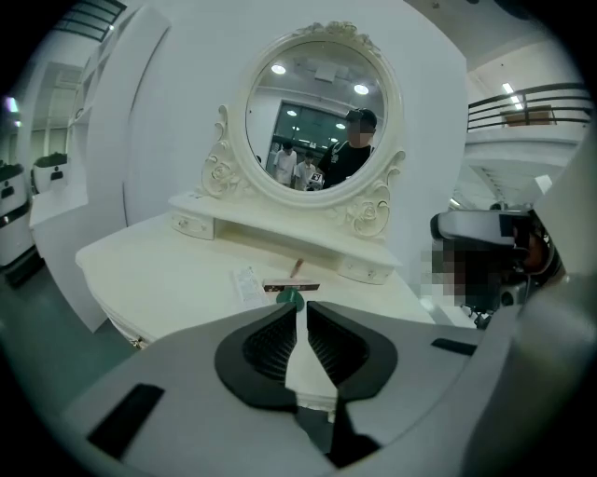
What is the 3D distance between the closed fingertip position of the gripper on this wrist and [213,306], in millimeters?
198

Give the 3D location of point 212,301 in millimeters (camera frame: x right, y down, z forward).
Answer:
(-154, 120, 216)

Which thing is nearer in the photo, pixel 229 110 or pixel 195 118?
pixel 229 110

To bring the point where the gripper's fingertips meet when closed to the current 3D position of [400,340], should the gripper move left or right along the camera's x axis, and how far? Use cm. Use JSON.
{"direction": "right", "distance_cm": 4.1}

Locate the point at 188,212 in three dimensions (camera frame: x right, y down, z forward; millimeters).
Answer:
(-318, -63, 349)

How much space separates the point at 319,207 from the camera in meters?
0.441

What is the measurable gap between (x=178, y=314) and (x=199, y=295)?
5.1 cm

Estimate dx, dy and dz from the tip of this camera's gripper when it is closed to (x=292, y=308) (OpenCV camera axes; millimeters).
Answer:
(-12, 0, -15)

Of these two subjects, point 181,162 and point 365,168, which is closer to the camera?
point 365,168

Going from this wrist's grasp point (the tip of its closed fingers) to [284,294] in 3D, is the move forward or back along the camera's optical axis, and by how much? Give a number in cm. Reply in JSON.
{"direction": "forward", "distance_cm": 16.4}

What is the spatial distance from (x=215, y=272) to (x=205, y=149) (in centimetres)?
45.7

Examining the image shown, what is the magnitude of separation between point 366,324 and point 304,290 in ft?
0.831

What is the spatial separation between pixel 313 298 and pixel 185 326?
0.248 metres

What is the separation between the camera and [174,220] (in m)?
0.358

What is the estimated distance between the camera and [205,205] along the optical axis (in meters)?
0.382

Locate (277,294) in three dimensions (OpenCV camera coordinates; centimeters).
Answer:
(-4.3, 12.5, 27.8)

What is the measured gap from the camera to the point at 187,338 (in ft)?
0.168

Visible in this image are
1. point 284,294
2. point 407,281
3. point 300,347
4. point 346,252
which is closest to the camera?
point 300,347

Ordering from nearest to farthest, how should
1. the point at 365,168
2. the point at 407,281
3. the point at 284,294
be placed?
the point at 284,294 → the point at 365,168 → the point at 407,281

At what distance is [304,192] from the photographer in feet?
1.418

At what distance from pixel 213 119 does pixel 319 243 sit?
577 mm

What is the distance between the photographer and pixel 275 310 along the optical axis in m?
0.091

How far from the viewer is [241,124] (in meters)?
0.371

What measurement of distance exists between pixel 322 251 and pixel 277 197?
0.241 metres

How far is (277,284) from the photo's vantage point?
0.280m

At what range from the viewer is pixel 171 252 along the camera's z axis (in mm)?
286

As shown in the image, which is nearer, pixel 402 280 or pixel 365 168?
pixel 365 168
